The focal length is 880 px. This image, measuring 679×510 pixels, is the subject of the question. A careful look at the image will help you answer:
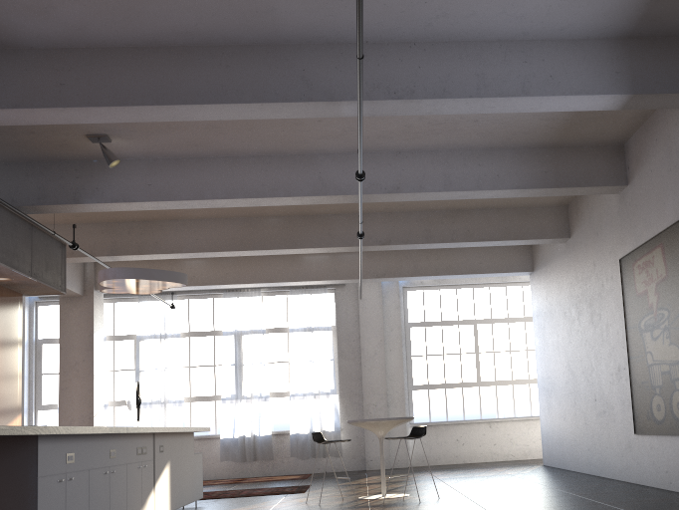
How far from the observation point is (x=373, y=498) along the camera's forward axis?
1041cm

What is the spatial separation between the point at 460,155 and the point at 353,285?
338 inches

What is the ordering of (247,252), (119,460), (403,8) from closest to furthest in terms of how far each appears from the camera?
(403,8)
(119,460)
(247,252)

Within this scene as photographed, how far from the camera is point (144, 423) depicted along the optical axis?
58.8 feet

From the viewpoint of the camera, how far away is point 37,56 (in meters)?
7.38

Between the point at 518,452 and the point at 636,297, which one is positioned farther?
the point at 518,452

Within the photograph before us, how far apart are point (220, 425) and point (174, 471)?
8788mm

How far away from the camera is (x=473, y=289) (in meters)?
18.7

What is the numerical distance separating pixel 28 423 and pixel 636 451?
41.4ft

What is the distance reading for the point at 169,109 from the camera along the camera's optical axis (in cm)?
736

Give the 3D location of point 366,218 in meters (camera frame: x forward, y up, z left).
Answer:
(13.02, 0.53, -0.41)

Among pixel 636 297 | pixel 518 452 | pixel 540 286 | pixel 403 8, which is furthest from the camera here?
pixel 518 452

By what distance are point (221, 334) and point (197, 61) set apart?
459 inches

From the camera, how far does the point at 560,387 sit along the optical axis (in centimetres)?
1389

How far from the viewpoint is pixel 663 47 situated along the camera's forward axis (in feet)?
23.9

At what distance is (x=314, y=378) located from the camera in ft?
59.4

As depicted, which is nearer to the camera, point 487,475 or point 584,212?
point 584,212

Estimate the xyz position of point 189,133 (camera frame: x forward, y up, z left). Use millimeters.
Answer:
(9475, 1250, 1540)

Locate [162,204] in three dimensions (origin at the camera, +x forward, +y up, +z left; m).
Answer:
(10.29, 0.56, 1.98)

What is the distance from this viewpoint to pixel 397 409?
59.0 feet

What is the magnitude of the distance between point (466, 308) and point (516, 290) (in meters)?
1.15

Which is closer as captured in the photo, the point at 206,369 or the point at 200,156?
the point at 200,156

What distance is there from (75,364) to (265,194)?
694cm
